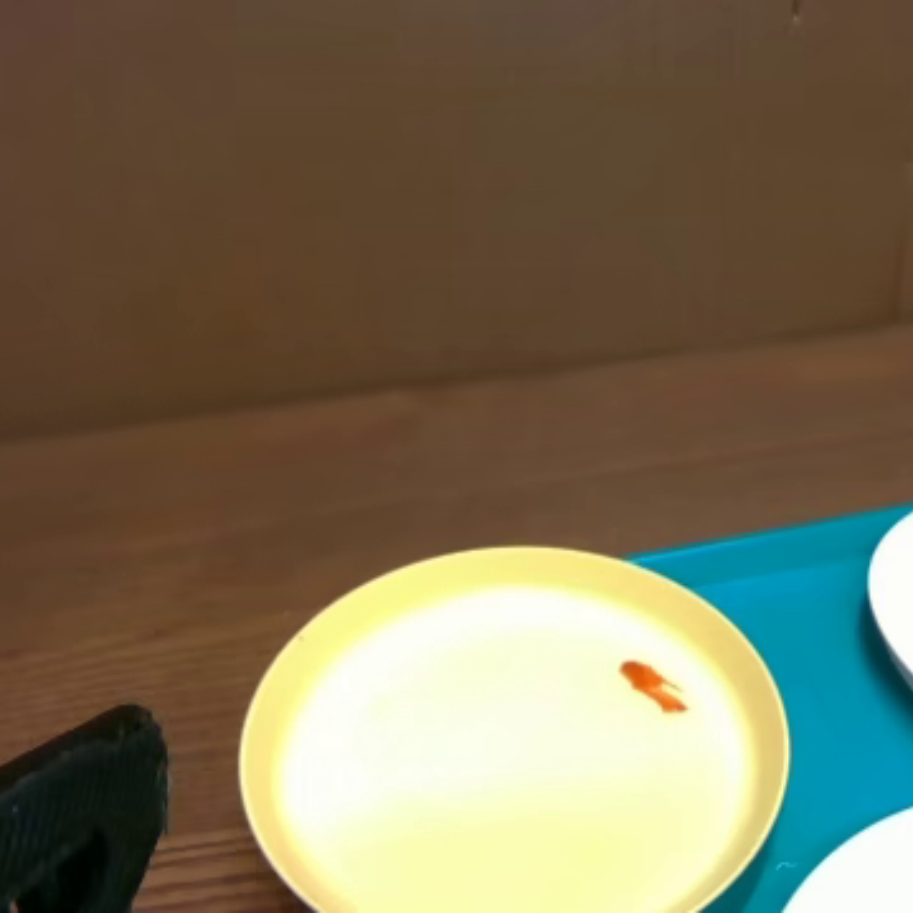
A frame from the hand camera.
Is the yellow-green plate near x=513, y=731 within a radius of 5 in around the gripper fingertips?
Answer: No
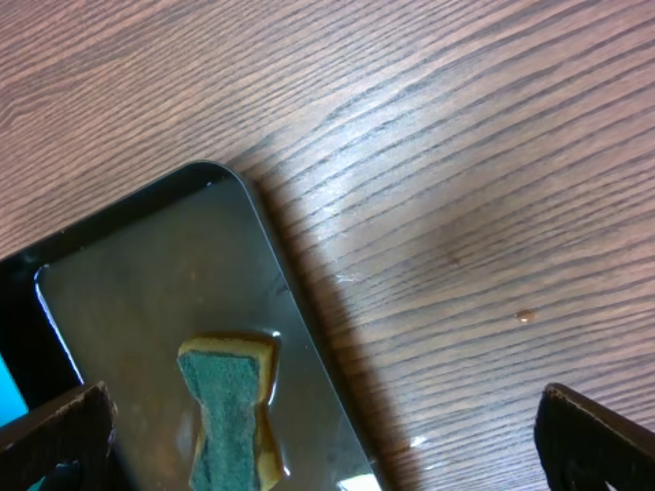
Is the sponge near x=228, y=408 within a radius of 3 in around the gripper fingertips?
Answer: No
